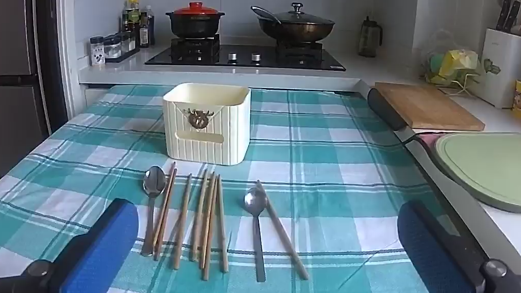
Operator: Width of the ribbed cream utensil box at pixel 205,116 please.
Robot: roughly 16.5 cm
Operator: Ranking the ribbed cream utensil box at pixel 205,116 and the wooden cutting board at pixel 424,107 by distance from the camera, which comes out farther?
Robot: The more distant is the wooden cutting board.
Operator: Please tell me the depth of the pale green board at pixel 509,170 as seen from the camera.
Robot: 44.9 cm or so.
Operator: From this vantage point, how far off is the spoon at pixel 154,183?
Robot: It's about 50.7 cm away.
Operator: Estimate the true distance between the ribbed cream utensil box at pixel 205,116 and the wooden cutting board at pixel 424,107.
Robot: Roughly 54.5 cm.
